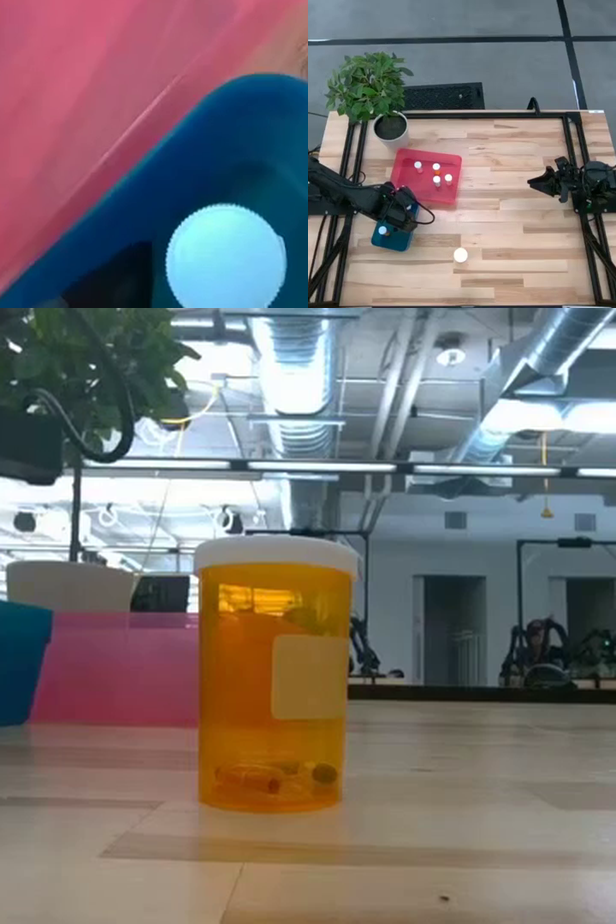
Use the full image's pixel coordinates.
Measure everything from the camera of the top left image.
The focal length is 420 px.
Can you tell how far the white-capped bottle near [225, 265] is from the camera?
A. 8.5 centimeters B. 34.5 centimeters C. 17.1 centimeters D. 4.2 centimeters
A
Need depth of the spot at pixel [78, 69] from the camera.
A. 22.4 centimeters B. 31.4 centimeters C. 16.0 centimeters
C
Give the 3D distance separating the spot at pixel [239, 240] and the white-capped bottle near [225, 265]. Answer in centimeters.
0.6 centimeters.
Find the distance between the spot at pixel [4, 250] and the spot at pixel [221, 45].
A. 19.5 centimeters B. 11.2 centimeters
B
